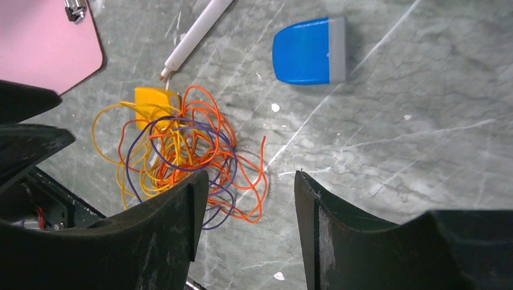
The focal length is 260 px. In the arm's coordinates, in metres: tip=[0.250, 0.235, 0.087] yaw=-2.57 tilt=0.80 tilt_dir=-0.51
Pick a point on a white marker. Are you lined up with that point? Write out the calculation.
White marker: pixel (205, 17)
Spot straight below the gripper: (296, 150)
Offset right in the image ~ -0.078 m
Offset up in the image ~ 0.110 m
Image right, in the arm's axes = (cos(yaw), sin(yaw)) = (cos(-2.57), sin(-2.57)) = (-0.841, -0.541)
Image up, in the arm's axes = (-sin(yaw), cos(yaw)) = (0.541, -0.841)
Move = offset right * image right + offset up * image up = -0.078 * (-0.841, -0.541) + 0.110 * (0.541, -0.841) = (0.125, -0.050) m
New position = tip + move = (0.250, 0.235) + (0.125, -0.050) = (0.375, 0.185) m
Distance to move = sqrt(0.125**2 + (-0.050)**2) = 0.135 m
Lined up (within 0.02 m)? 0.135 >= 0.02, so no
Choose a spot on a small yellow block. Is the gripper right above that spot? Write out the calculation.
Small yellow block: pixel (150, 96)
Spot straight below the gripper: (296, 150)
Offset right in the image ~ -0.138 m
Offset up in the image ~ 0.044 m
Image right, in the arm's axes = (cos(yaw), sin(yaw)) = (cos(-2.57), sin(-2.57)) = (-0.841, -0.541)
Image up, in the arm's axes = (-sin(yaw), cos(yaw)) = (0.541, -0.841)
Move = offset right * image right + offset up * image up = -0.138 * (-0.841, -0.541) + 0.044 * (0.541, -0.841) = (0.140, 0.038) m
New position = tip + move = (0.250, 0.235) + (0.140, 0.038) = (0.390, 0.273) m
Distance to move = sqrt(0.140**2 + 0.038**2) = 0.145 m
Lined up (within 0.02 m)? 0.145 >= 0.02, so no
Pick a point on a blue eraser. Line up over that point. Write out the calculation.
Blue eraser: pixel (308, 43)
Spot straight below the gripper: (296, 150)
Offset right in the image ~ 0.015 m
Offset up in the image ~ 0.080 m
Image right, in the arm's axes = (cos(yaw), sin(yaw)) = (cos(-2.57), sin(-2.57)) = (-0.841, -0.541)
Image up, in the arm's axes = (-sin(yaw), cos(yaw)) = (0.541, -0.841)
Move = offset right * image right + offset up * image up = 0.015 * (-0.841, -0.541) + 0.080 * (0.541, -0.841) = (0.031, -0.075) m
New position = tip + move = (0.250, 0.235) + (0.031, -0.075) = (0.281, 0.160) m
Distance to move = sqrt(0.031**2 + (-0.075)**2) = 0.081 m
Lined up before the move (within 0.02 m)? 0.081 >= 0.02, so no
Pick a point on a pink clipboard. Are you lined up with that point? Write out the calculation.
Pink clipboard: pixel (50, 51)
Spot straight below the gripper: (296, 150)
Offset right in the image ~ -0.330 m
Offset up in the image ~ 0.101 m
Image right, in the arm's axes = (cos(yaw), sin(yaw)) = (cos(-2.57), sin(-2.57)) = (-0.841, -0.541)
Image up, in the arm's axes = (-sin(yaw), cos(yaw)) = (0.541, -0.841)
Move = offset right * image right + offset up * image up = -0.330 * (-0.841, -0.541) + 0.101 * (0.541, -0.841) = (0.332, 0.094) m
New position = tip + move = (0.250, 0.235) + (0.332, 0.094) = (0.582, 0.329) m
Distance to move = sqrt(0.332**2 + 0.094**2) = 0.345 m
Lined up (within 0.02 m)? 0.345 >= 0.02, so no
